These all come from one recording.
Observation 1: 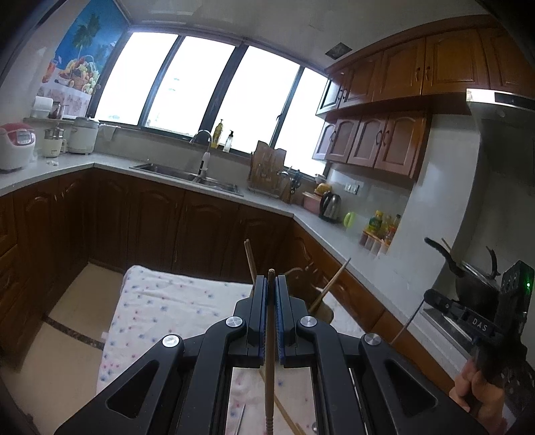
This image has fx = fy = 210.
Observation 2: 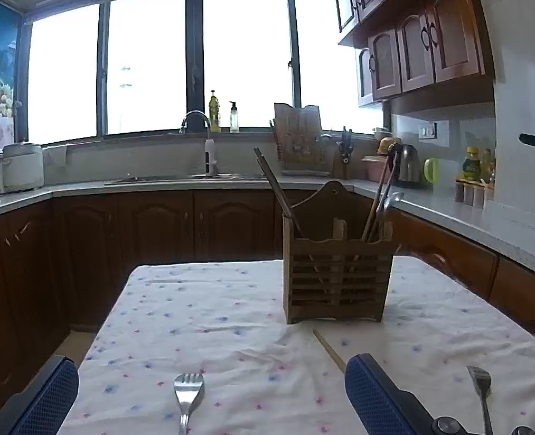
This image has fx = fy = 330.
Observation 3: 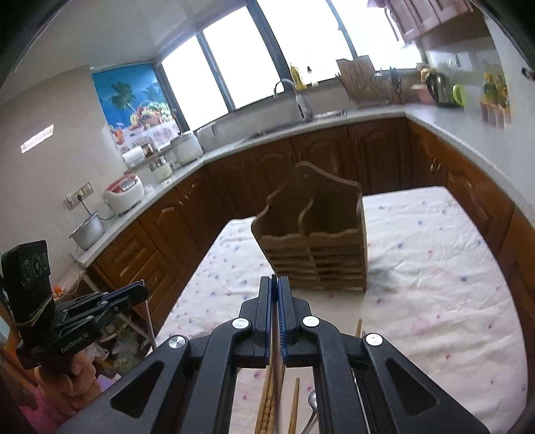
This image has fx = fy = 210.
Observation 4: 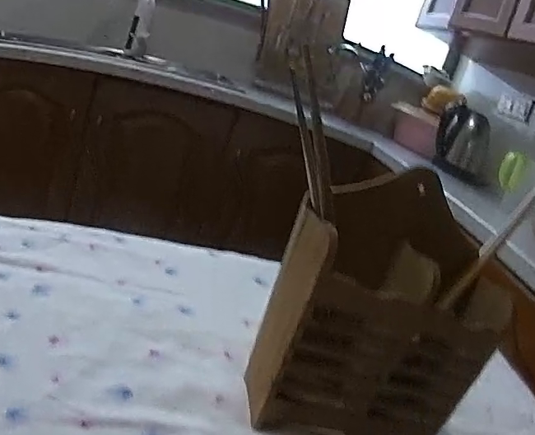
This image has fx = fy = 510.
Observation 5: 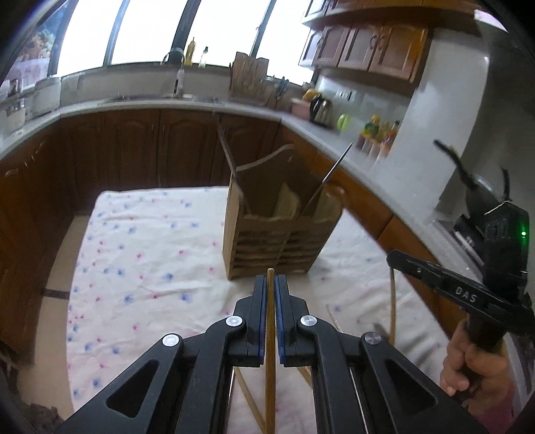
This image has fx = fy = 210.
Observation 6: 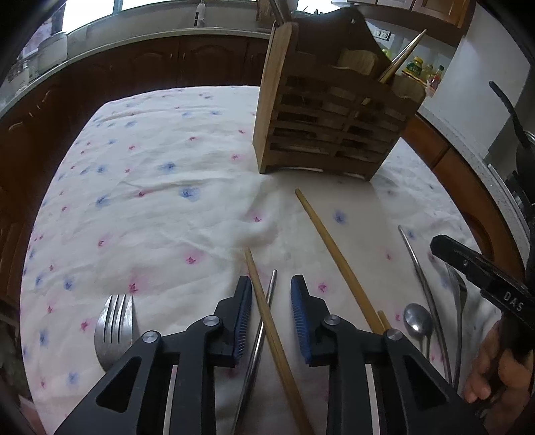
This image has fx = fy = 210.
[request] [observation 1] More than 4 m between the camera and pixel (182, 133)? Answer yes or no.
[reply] No
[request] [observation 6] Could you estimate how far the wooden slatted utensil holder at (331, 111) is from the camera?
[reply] Roughly 0.2 m
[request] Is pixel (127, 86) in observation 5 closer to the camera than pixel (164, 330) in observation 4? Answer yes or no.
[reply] No
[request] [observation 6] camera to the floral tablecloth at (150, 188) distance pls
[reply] Roughly 0.2 m
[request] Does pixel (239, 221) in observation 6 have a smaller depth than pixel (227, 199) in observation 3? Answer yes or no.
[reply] Yes
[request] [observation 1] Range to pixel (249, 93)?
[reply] Roughly 1.6 m
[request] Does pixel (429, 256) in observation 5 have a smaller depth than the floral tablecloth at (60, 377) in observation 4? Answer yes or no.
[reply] No
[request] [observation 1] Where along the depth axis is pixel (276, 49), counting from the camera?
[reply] Roughly 1.5 m
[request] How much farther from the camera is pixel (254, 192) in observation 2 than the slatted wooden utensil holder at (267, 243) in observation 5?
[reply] 1.0 m
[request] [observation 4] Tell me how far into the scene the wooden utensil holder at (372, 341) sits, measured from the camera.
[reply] Roughly 0.3 m
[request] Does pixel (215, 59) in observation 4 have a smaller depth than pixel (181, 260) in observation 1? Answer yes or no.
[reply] No
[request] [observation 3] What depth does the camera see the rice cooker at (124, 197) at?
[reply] Roughly 0.9 m
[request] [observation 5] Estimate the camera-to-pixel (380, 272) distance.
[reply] Roughly 0.4 m
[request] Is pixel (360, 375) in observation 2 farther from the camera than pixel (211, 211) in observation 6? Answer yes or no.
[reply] No
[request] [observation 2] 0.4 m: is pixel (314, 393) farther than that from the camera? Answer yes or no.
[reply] No
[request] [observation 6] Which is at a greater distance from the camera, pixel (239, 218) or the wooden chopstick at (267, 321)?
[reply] Pixel (239, 218)
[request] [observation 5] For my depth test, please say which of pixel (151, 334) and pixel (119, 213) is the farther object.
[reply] Pixel (119, 213)
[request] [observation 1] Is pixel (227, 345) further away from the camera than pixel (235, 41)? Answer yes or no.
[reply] No
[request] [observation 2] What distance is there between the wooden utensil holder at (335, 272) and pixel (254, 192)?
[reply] Roughly 0.9 m
